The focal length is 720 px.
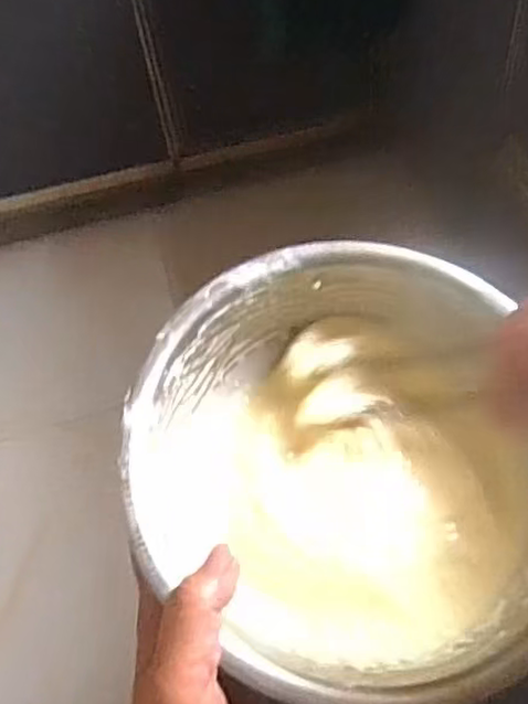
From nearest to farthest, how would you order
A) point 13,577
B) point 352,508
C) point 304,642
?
point 304,642, point 352,508, point 13,577

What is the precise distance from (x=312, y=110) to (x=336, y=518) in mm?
935

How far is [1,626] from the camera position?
1.039 m

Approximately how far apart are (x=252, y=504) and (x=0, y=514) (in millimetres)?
867

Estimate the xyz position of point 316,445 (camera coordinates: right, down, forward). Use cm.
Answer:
(2.8, 5.0, 39.2)

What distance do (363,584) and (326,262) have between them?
0.536 ft

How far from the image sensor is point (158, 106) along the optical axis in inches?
47.97

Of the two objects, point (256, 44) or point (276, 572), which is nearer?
point (276, 572)

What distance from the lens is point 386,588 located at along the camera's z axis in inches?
14.02

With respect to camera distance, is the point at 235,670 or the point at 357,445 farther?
the point at 357,445

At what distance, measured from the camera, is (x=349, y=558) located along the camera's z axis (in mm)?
365

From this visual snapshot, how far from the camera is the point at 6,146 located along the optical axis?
48.32 inches

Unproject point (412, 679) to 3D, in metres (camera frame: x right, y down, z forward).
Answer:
(0.060, 0.131, 0.296)

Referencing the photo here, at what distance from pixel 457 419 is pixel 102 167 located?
1.029 meters

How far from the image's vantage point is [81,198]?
1295 millimetres

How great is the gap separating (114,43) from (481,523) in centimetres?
103.7

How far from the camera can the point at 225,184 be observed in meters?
1.277

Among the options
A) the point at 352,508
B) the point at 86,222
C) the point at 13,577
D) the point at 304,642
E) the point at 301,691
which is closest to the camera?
the point at 301,691

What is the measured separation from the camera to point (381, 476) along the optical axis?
38.4 centimetres

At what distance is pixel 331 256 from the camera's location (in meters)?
0.381

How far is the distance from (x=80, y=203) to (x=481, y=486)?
107.6 cm

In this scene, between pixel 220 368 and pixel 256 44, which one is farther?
pixel 256 44

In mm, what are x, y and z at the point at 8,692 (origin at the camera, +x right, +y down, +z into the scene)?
(-343, 457, 1014)
